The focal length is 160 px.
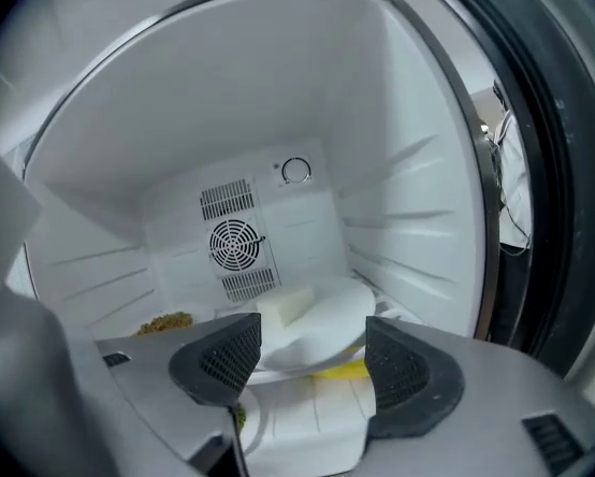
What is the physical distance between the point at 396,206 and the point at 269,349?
150mm

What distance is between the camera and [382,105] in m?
0.083

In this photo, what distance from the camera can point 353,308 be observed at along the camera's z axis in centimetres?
13.3

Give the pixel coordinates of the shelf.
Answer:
(308, 408)

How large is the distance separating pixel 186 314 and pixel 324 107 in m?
0.316

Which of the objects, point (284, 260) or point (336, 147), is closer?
point (336, 147)

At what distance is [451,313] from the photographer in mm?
69

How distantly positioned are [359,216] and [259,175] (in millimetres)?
163

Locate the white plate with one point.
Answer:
(329,315)

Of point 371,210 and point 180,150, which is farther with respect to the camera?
point 180,150

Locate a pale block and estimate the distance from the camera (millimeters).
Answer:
[285,303], 146 millimeters

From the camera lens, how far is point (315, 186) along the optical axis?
245mm

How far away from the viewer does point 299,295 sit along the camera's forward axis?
159 mm

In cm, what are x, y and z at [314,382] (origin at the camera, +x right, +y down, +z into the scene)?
(2.4, 24.1, 21.6)

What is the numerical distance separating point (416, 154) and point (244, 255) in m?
0.242

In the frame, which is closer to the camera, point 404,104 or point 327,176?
point 404,104

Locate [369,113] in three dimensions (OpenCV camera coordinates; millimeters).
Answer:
(54, -97, 99)

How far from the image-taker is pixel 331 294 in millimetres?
167

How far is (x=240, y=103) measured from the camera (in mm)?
131

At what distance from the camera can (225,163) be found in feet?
0.772
